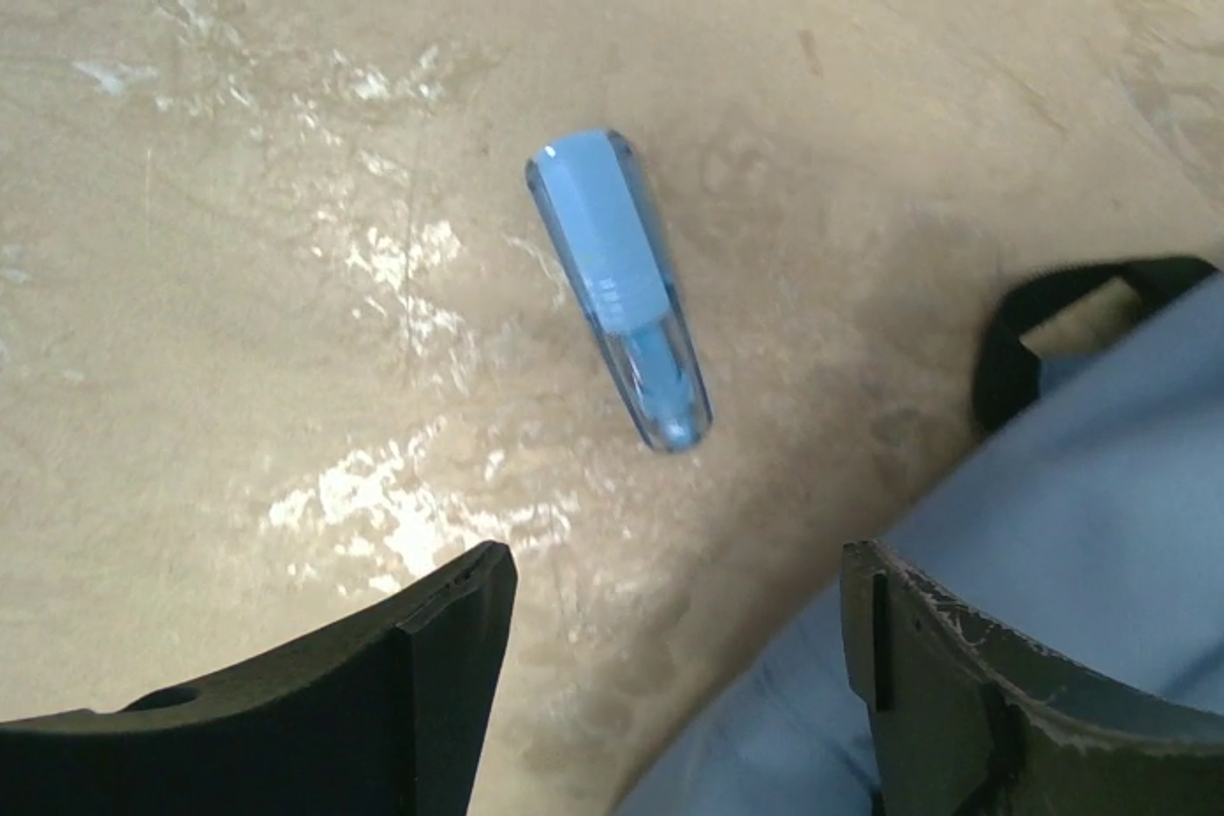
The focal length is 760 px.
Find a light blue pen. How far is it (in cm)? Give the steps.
Location: (587, 184)
Edges: (567, 135), (696, 442)
Apparent size = √((696 - 567)² + (442 - 135)²) = 333 px
Actual size ≈ 8.4 cm
Depth = focal length · actual size / apparent size = 760 · 8.4 / 333 = 19.2 cm
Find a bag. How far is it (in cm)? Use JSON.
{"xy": [1194, 529], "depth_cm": 16.4}
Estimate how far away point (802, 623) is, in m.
0.192
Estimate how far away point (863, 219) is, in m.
0.212
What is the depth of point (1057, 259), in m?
0.228
